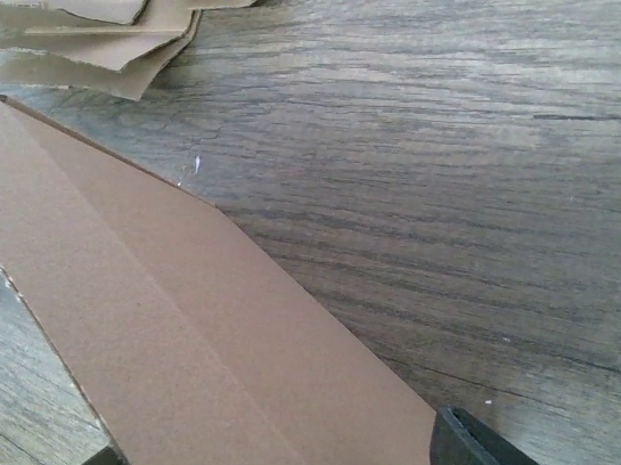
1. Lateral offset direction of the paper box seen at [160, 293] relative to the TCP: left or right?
I'm going with left.
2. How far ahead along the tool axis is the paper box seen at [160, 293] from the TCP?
About 2 cm, forward only.
